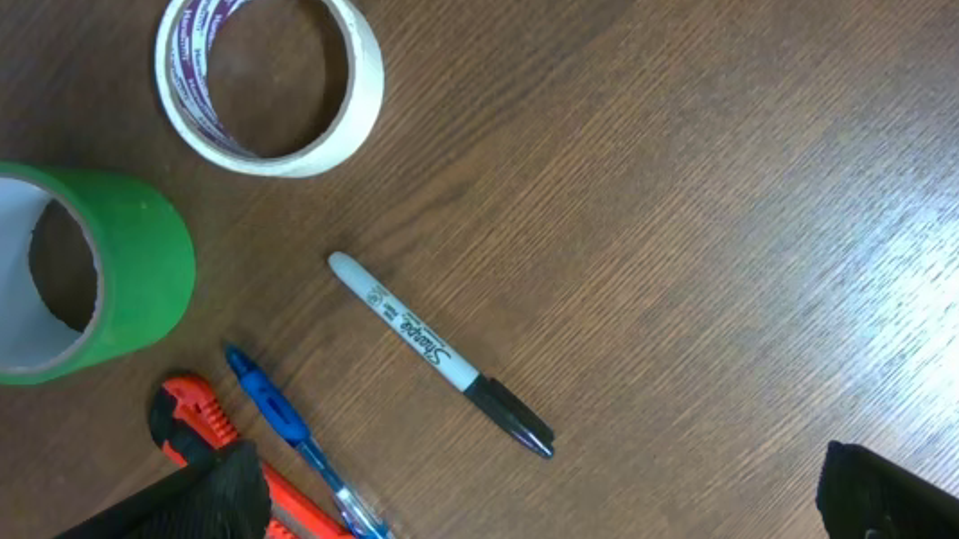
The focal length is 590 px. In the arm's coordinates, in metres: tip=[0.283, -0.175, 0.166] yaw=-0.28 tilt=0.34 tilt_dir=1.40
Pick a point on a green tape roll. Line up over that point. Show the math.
Green tape roll: pixel (33, 349)
Going straight down, the gripper lands at: (564, 300)
Gap right in the image ≈ -0.231 m
Gap up in the image ≈ -0.021 m
Image right, in the arm's axes = (cos(yaw), sin(yaw)) = (cos(-0.28), sin(-0.28)) = (0.961, -0.276)
Image up, in the arm's axes = (-sin(yaw), cos(yaw)) = (0.276, 0.961)
Move = gap right × image right + gap up × image up = -0.231 × (0.961, -0.276) + (-0.021) × (0.276, 0.961) = (-0.228, 0.044) m
Goal = tip + move = (0.283, -0.175) + (-0.228, 0.044) = (0.055, -0.131) m
Length of the move = √((-0.228)² + 0.044²) = 0.232 m
Lined up to begin with (within 0.02 m)? 0.232 ≥ 0.02, so no
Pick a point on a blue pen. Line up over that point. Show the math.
Blue pen: pixel (370, 530)
Going straight down, the gripper lands at: (564, 300)
Gap right in the image ≈ -0.091 m
Gap up in the image ≈ -0.113 m
Image right, in the arm's axes = (cos(yaw), sin(yaw)) = (cos(-0.28), sin(-0.28)) = (0.961, -0.276)
Image up, in the arm's axes = (-sin(yaw), cos(yaw)) = (0.276, 0.961)
Move = gap right × image right + gap up × image up = -0.091 × (0.961, -0.276) + (-0.113) × (0.276, 0.961) = (-0.119, -0.083) m
Goal = tip + move = (0.283, -0.175) + (-0.119, -0.083) = (0.164, -0.258) m
Length of the move = √((-0.119)² + (-0.083)²) = 0.145 m
Lined up to begin with (within 0.02 m)? 0.145 ≥ 0.02, so no
